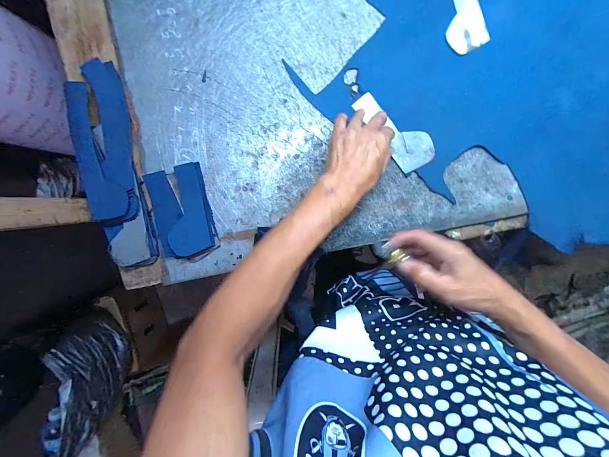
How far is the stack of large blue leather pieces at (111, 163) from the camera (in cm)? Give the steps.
Edges: (88, 61), (129, 267)
True size ~ 32.5 cm
Size in pixels = sqrt((129 - 88)**2 + (267 - 61)**2) = 210 px
Focal length ~ 270 px
Distance from the camera = focal length * true size / size in pixels = 270 * 32.5 / 210 = 41.8 cm
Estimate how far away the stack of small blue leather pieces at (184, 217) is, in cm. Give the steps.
Edges: (175, 166), (197, 255)
True size ~ 14.7 cm
Size in pixels = sqrt((197 - 175)**2 + (255 - 166)**2) = 92 px
Distance from the camera = focal length * true size / size in pixels = 270 * 14.7 / 92 = 43.1 cm
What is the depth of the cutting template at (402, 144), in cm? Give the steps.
Edges: (367, 92), (425, 165)
True size ~ 14.5 cm
Size in pixels = sqrt((425 - 367)**2 + (165 - 92)**2) = 93 px
Distance from the camera = focal length * true size / size in pixels = 270 * 14.5 / 93 = 42.1 cm
